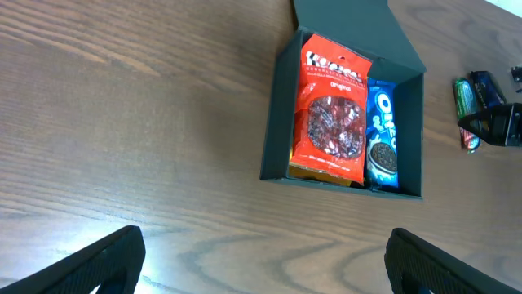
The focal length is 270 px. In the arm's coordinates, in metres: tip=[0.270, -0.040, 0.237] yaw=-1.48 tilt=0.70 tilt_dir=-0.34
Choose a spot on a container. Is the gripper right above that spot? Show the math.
Container: at (276, 118)
Going straight down, the gripper lands at: (195, 206)
Error right in the image ~ 0.094 m
Error up in the image ~ 0.113 m
Image right, in the arm's axes = (cos(yaw), sin(yaw)) = (cos(-1.48), sin(-1.48)) = (0.091, -0.996)
Image up, in the arm's axes = (-sin(yaw), cos(yaw)) = (0.996, 0.091)
Move = error right * image right + error up * image up = 0.094 * (0.091, -0.996) + 0.113 * (0.996, 0.091) = (0.121, -0.083) m
New position = tip + move = (0.270, -0.040) + (0.121, -0.083) = (0.391, -0.123) m
Distance to move = sqrt(0.121**2 + (-0.083)**2) = 0.147 m
Lined up (within 0.02 m)? 0.147 >= 0.02, so no
